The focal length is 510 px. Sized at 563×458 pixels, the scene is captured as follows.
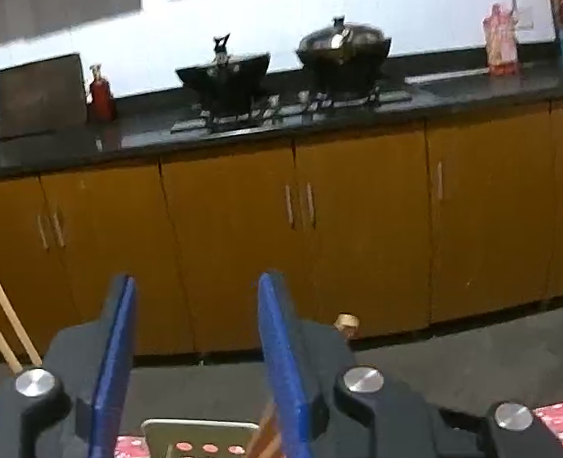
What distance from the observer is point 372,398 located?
8.0 centimetres

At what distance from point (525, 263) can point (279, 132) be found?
0.918m

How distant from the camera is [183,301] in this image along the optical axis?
1559mm

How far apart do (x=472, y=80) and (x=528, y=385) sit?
3.344 feet

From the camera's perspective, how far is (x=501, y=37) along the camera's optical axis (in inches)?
67.70

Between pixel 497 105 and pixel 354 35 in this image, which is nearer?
pixel 497 105

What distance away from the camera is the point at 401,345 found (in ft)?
5.335

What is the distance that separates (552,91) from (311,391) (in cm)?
156.2

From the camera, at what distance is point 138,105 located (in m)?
1.886

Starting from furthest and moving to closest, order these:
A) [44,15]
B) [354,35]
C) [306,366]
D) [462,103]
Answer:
[44,15]
[354,35]
[462,103]
[306,366]

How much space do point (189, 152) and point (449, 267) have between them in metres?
0.866

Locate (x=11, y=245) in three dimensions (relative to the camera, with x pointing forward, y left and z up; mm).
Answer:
(1486, 873, -71)

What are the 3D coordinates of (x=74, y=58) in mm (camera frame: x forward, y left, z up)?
(1806, 814, 669)

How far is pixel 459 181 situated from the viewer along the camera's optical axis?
1.429 m

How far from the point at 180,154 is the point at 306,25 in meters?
0.791

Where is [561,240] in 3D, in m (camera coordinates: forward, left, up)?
(1.508, -0.940, -0.064)

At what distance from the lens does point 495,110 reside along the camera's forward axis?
4.448 ft

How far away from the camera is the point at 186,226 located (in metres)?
1.464

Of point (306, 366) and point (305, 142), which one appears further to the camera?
point (305, 142)

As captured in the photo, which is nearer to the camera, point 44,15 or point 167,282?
point 167,282

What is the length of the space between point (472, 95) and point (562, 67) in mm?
616

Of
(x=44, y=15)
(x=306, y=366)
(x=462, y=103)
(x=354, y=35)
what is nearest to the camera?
(x=306, y=366)

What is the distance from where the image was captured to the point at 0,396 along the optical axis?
0.069 m
